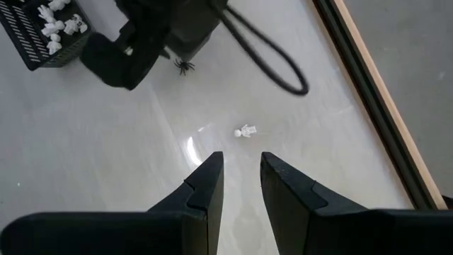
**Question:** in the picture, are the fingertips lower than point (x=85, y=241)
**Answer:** No

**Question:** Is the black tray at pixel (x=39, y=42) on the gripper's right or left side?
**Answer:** Left

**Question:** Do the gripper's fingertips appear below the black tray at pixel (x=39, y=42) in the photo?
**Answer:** Yes

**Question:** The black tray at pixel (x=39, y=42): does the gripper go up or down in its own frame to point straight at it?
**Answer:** Up

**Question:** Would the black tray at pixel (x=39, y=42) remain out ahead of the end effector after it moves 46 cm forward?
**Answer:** No

